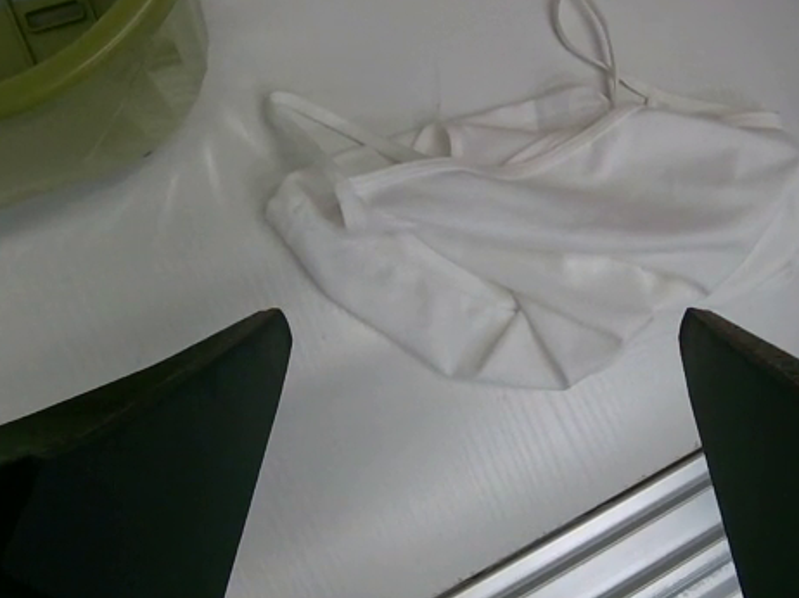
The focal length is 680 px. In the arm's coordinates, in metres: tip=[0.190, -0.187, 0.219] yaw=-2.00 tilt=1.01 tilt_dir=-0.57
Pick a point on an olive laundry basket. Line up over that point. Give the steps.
Olive laundry basket: at (38, 35)
Spot straight below the gripper: (398, 319)
Offset right in the picture: about -0.169 m
Offset up in the picture: about 0.129 m
Picture right, in the arm's axes = (cos(yaw), sin(yaw)) = (cos(-2.00), sin(-2.00)) = (-0.416, -0.909)
Picture up, in the arm's axes = (-sin(yaw), cos(yaw)) = (0.909, -0.416)
Move = offset right * picture right + offset up * picture up = -0.169 * (-0.416, -0.909) + 0.129 * (0.909, -0.416) = (0.188, 0.100) m
Target = tip + move = (0.190, -0.187) + (0.188, 0.100) = (0.378, -0.087) m
Length of the move = sqrt(0.188^2 + 0.100^2) = 0.213 m
Lined up to begin with (within 0.02 m)? 0.213 >= 0.02, so no
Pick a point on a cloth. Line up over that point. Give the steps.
Cloth: at (523, 237)
Spot straight below the gripper: (398, 319)
Offset right in the picture: about 0.066 m
Offset up in the picture: about 0.045 m
Picture right, in the arm's axes = (cos(yaw), sin(yaw)) = (cos(-2.00), sin(-2.00)) = (-0.416, -0.909)
Picture up, in the arm's axes = (-sin(yaw), cos(yaw)) = (0.909, -0.416)
Move = offset right * picture right + offset up * picture up = 0.066 * (-0.416, -0.909) + 0.045 * (0.909, -0.416) = (0.013, -0.079) m
Target = tip + move = (0.190, -0.187) + (0.013, -0.079) = (0.203, -0.266) m
Length of the move = sqrt(0.013^2 + (-0.079)^2) = 0.080 m
Lined up to begin with (within 0.02 m)? 0.080 >= 0.02, so no
